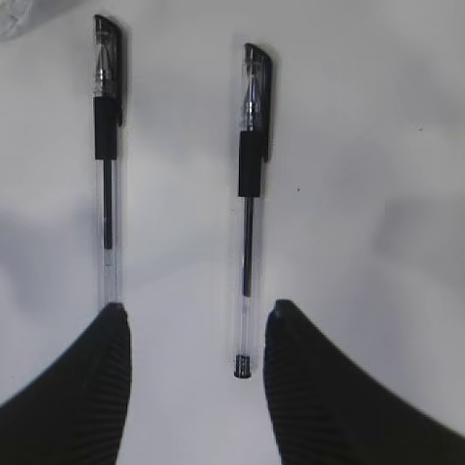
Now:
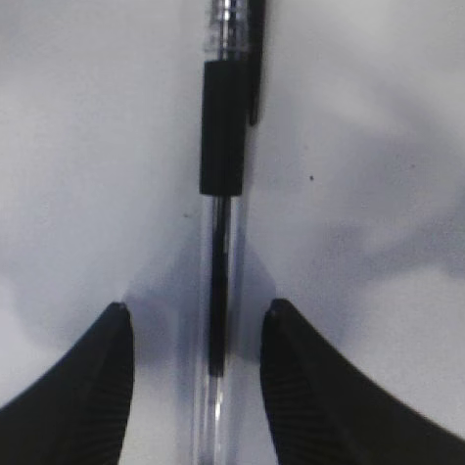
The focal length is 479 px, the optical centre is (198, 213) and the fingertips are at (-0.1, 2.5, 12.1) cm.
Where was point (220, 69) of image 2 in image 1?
[248, 135]
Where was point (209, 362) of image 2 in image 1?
[243, 287]
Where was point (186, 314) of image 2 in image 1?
[231, 262]
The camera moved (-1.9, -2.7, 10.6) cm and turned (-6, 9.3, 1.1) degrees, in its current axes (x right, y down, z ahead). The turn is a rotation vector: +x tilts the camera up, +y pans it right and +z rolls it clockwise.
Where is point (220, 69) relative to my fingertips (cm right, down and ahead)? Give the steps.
Match in image 1: (248, 135)
Lens distortion: small
Without the rotation = (248, 135) rotated by (6, -9.3, -1.1) degrees = (168, 82)
Parallax in x = 168 − 220 = -52 px
Pixels from centre = 168 − 198 = -30 px
Depth = (focal length × move right − pixels from centre × move ahead) / parallax = (479 × (-1.9) − (-30) × 10.6) / (-52) = (-910.1 − (-318)) / (-52) = -592.1 / (-52) = 11.4 cm
Right of the camera = (x − centre x) × depth / focal length = (220 − 198) × 11.4 / 479 = 0.5 cm
Down from the camera = (y − centre y) × depth / focal length = (69 − 213) × 11.4 / 479 = -3.4 cm
Offset = (right, down, depth) − fingertips = (0.5, -3.4, 11.4) − (-0.1, 2.5, 12.1) = (0.6, -5.9, -0.7) cm
Between the fingers? no
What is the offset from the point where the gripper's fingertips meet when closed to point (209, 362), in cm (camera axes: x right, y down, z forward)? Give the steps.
Match in image 1: (243, 287)
Lens distortion: small
Without the rotation = (243, 287) rotated by (6, -9.3, -1.1) degrees = (166, 236)
Parallax in y = 236 − 362 = -126 px
Pixels from centre = 236 − 213 = 23 px
Depth = (focal length × move down − pixels from centre × move ahead) / parallax = (479 × (-2.7) − 23 × 10.6) / (-126) = (-1293.3 − 243.8) / (-126) = -1537.1 / (-126) = 12.2 cm
Right of the camera = (x − centre x) × depth / focal length = (209 − 198) × 12.2 / 479 = 0.3 cm
Down from the camera = (y − centre y) × depth / focal length = (362 − 213) × 12.2 / 479 = 3.8 cm
Offset = (right, down, depth) − fingertips = (0.3, 3.8, 12.2) − (-0.1, 2.5, 12.1) = (0.4, 1.3, 0.1) cm
Between the fingers? maybe
